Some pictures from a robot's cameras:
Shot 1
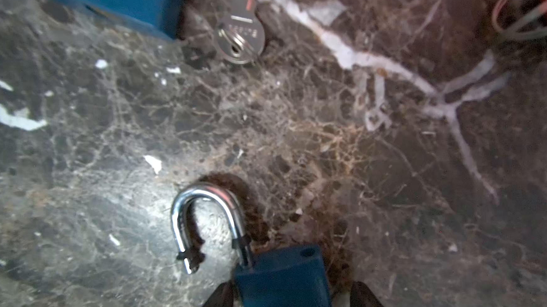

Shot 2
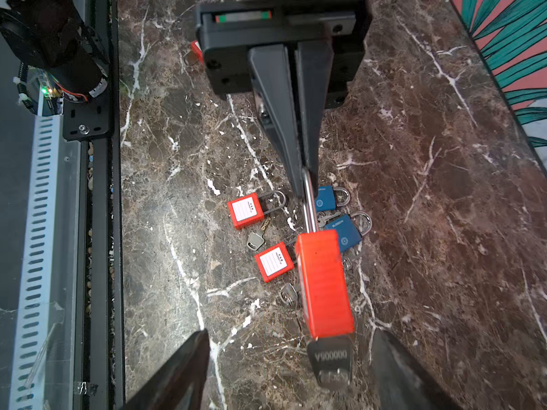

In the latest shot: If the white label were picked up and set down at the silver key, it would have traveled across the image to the right.
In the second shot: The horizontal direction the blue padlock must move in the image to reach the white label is left.
